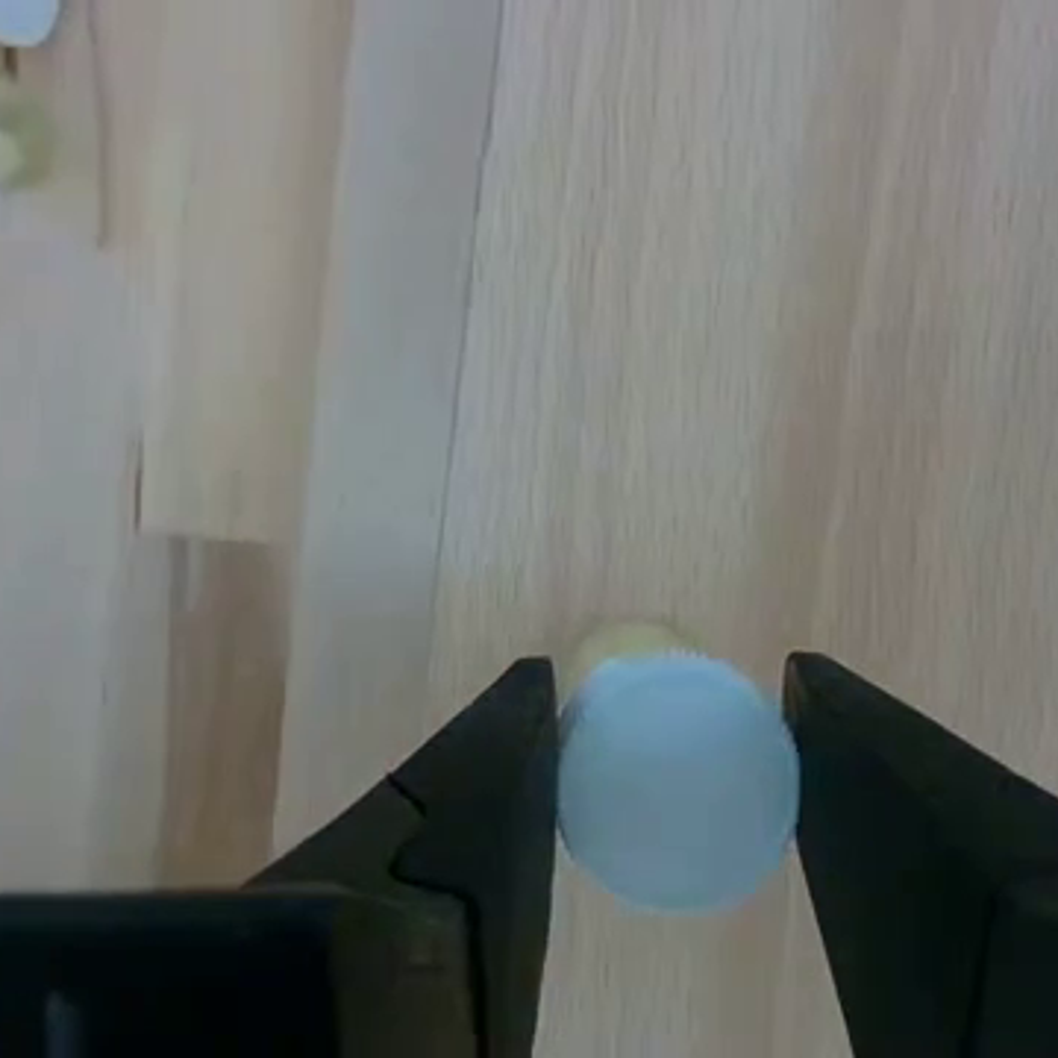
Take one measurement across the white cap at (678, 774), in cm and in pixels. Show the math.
Actual size: about 2.6 cm
Opposite edges: (678, 656), (678, 912)
Size in pixels = 912 - 656 = 256 px
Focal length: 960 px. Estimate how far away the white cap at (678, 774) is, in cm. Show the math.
Distance = focal length * actual size / size in pixels = 960 * 2.6 / 256 = 9.8 cm
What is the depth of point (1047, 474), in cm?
15.1
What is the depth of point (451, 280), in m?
0.203
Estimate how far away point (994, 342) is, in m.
0.151
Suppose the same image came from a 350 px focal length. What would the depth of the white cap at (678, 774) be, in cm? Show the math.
Distance = focal length * actual size / size in pixels = 350 * 2.6 / 256 = 3.6 cm
